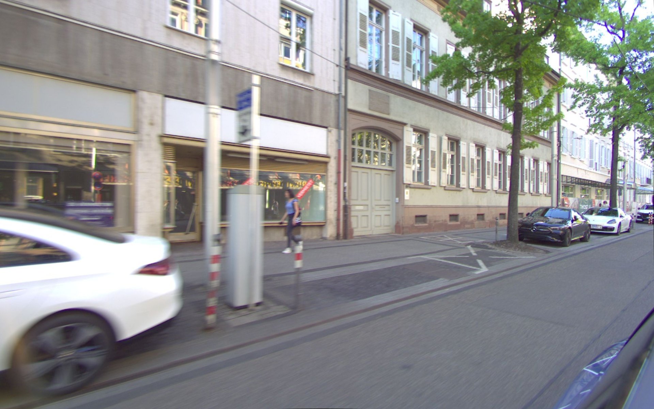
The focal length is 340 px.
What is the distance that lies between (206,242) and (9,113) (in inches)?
188

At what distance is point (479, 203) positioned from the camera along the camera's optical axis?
1870 centimetres

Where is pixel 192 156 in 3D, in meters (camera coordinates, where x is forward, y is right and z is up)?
(10.59, -4.06, 1.32)

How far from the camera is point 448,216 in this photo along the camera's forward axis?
54.2 feet

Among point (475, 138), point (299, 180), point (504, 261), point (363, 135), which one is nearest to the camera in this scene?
point (504, 261)

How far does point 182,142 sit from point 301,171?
395 centimetres

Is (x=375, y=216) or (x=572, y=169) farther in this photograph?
(x=572, y=169)

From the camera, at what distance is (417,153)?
15357mm

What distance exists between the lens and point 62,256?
9.44 feet

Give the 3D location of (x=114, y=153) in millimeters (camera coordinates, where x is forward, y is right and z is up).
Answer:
(7772, -4773, 1039)

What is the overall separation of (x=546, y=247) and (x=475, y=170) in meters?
7.42

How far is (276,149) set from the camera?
1029 centimetres

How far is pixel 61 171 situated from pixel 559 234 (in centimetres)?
1992

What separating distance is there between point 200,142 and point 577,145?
113 ft

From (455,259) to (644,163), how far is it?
214ft

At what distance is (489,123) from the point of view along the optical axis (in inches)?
764

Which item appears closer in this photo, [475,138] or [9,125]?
[9,125]

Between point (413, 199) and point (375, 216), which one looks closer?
point (375, 216)

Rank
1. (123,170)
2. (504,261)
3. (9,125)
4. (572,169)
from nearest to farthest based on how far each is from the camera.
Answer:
(9,125), (123,170), (504,261), (572,169)

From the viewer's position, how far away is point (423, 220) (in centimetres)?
1540

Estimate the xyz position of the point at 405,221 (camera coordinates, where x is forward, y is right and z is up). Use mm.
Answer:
(14389, 3533, -851)

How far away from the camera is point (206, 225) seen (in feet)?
18.8

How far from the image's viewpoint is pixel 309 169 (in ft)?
37.3
